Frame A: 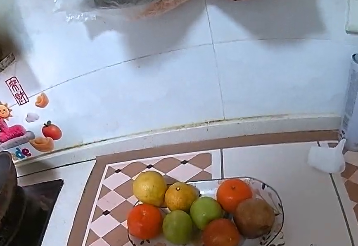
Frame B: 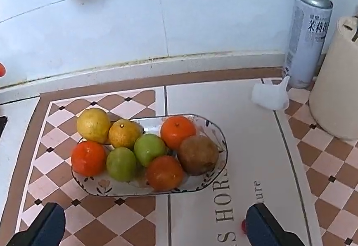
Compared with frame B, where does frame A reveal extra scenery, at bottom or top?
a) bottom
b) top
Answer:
b
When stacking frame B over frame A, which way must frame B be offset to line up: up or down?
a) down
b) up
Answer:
a
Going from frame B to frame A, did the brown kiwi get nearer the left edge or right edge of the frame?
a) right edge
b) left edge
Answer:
a
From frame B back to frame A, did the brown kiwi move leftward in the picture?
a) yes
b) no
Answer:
b
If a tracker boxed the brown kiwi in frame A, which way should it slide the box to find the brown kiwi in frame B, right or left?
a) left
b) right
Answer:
a
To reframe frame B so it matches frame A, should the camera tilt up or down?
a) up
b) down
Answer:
a
